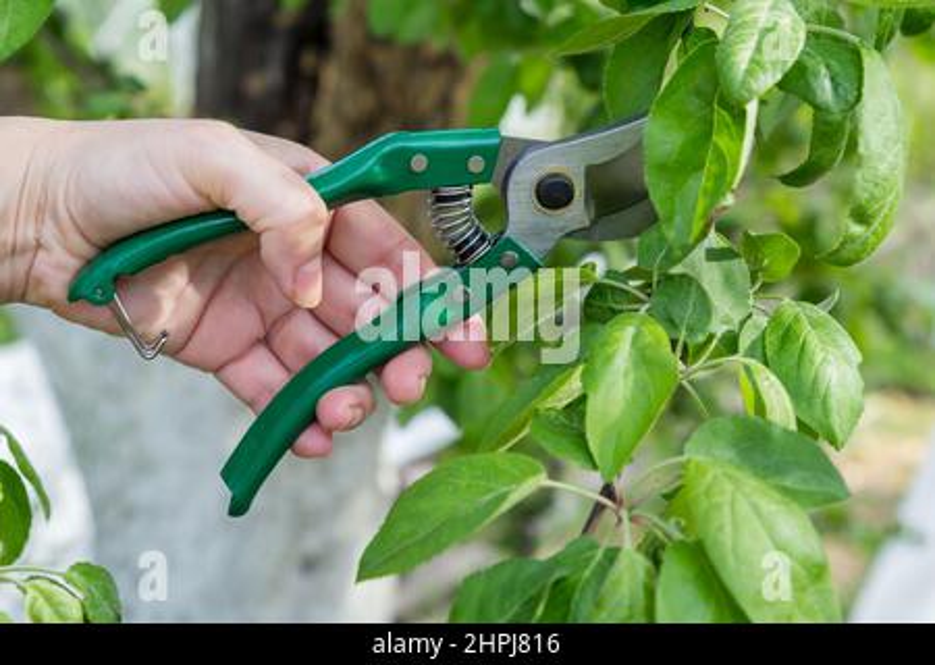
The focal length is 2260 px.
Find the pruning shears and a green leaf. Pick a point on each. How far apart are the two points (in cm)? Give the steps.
Pruning shears: pixel (389, 169), depth ≈ 74.6 cm
Green leaf: pixel (873, 167), depth ≈ 65.8 cm
Offset in the image plane ≈ 14.4 cm
Depth offset = 74.6 - 65.8 = 8.8 cm
Straight-line distance = √(offset in the image plane² + depth offset²) = √(14.4² + 8.8²) = 16.9 cm
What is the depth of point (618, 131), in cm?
73.4
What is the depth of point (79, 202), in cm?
79.2
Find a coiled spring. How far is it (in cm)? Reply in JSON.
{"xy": [458, 223], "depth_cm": 76.2}
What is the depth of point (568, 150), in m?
0.748
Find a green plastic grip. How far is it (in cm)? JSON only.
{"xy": [331, 183], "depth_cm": 75.2}
